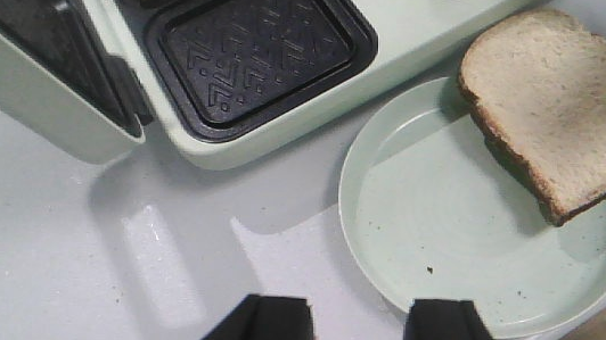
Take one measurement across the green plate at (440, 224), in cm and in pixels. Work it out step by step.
Actual size ≈ 18.0 cm
Edges: (349, 150), (602, 295)
Size in the image = √((602 − 349)² + (295 − 150)²) = 292 px
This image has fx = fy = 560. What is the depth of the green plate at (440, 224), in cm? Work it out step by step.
Depth = focal length × actual size / size in the image = 560 × 18.0 / 292 = 34.5 cm
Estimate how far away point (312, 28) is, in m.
0.38
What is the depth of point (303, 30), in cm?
37.7
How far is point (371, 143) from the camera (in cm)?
38.5
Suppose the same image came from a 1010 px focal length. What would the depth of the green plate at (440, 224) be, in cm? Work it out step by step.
Depth = focal length × actual size / size in the image = 1010 × 18.0 / 292 = 62.3 cm
